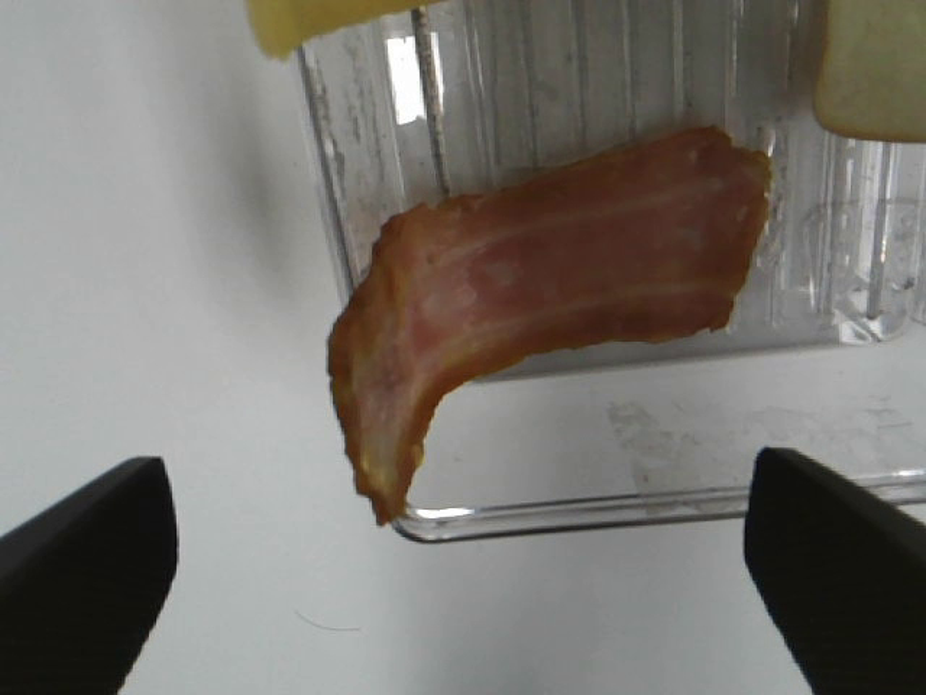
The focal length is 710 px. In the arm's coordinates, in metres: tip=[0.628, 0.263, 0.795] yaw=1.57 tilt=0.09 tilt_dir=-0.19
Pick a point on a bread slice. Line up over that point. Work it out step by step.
Bread slice: at (870, 97)
Where the gripper would land: (461, 363)
Offset right in the image ≈ 0.076 m
Offset up in the image ≈ 0.060 m
Image right, in the arm's axes = (cos(yaw), sin(yaw)) = (cos(1.57), sin(1.57)) = (0.001, 1.000)
Image up, in the arm's axes = (-sin(yaw), cos(yaw)) = (-1.000, 0.001)
Move = offset right × image right + offset up × image up = 0.076 × (0.001, 1.000) + 0.060 × (-1.000, 0.001) = (-0.060, 0.076) m
Goal = tip + move = (0.628, 0.263) + (-0.060, 0.076) = (0.568, 0.339) m
Distance to move = √((-0.060)² + 0.076²) = 0.097 m
Already lined up (within 0.02 m)? 0.097 ≥ 0.02, so no
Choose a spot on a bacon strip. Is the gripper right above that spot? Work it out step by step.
Bacon strip: at (625, 245)
Where the gripper would land: (461, 363)
Offset right in the image ≈ 0.037 m
Offset up in the image ≈ 0.025 m
Image right, in the arm's axes = (cos(yaw), sin(yaw)) = (cos(1.57), sin(1.57)) = (0.001, 1.000)
Image up, in the arm's axes = (-sin(yaw), cos(yaw)) = (-1.000, 0.001)
Move = offset right × image right + offset up × image up = 0.037 × (0.001, 1.000) + 0.025 × (-1.000, 0.001) = (-0.025, 0.037) m
Goal = tip + move = (0.628, 0.263) + (-0.025, 0.037) = (0.603, 0.300) m
Distance to move = √((-0.025)² + 0.037²) = 0.045 m
Lined up (within 0.02 m)? 0.045 ≥ 0.02, so no
